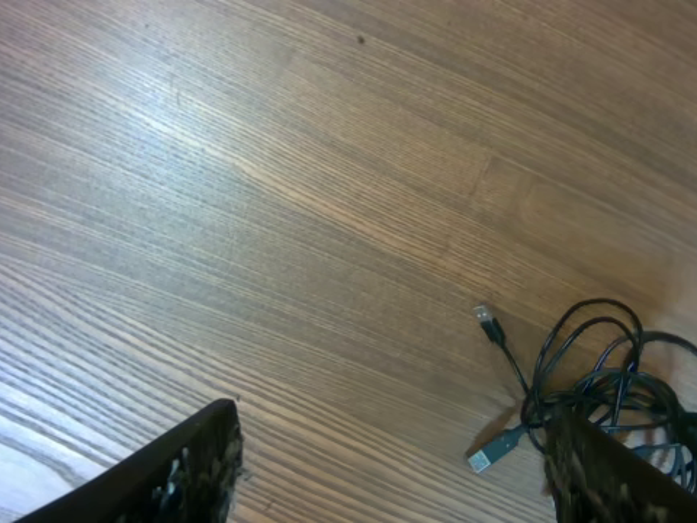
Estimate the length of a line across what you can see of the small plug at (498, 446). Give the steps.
Physical size ≈ 5.0 cm
Edge pixels: (472, 466), (525, 428)
Apparent size = √((525 - 472)² + (466 - 428)²) = 65 px
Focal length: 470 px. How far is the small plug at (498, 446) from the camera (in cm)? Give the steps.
Depth = focal length × physical size / apparent size = 470 × 5.0 / 65 = 36.2 cm
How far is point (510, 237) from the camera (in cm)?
36.1
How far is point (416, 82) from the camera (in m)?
0.350
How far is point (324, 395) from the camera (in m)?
0.343
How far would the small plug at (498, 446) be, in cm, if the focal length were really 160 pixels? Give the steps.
Depth = focal length × physical size / apparent size = 160 × 5.0 / 65 = 12.3 cm
